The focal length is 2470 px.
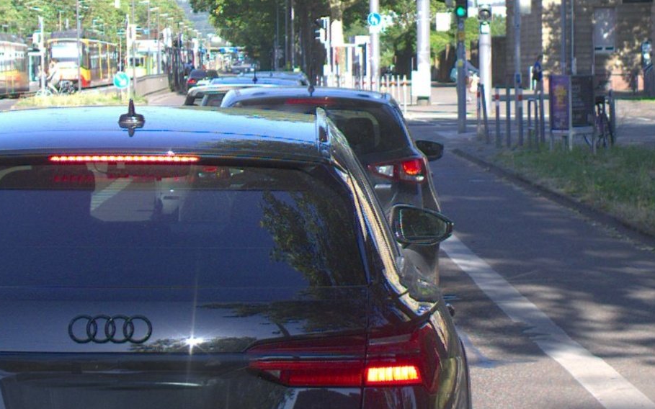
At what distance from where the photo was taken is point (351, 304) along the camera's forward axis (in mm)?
6023

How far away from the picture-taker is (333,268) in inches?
238

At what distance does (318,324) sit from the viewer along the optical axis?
5.97 m

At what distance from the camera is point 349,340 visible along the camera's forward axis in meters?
5.97

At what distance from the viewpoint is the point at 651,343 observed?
1480 cm

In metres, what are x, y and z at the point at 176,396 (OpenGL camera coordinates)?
(-0.36, -0.46, -5.94)

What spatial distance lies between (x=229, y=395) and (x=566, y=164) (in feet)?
91.4

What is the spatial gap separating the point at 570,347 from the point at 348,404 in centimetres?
860

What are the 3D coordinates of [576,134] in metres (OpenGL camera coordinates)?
(3.71, 1.05, -37.04)

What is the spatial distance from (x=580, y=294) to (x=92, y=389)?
39.8 feet

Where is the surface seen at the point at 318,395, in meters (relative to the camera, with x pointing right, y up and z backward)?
(-0.02, -0.46, -6.04)

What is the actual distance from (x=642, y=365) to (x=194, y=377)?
7.96 metres

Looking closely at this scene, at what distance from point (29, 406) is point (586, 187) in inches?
940

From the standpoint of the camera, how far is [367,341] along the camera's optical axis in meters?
5.97

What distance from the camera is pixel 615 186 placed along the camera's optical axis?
95.4ft

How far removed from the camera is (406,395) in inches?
239

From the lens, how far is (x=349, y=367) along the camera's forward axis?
19.7ft
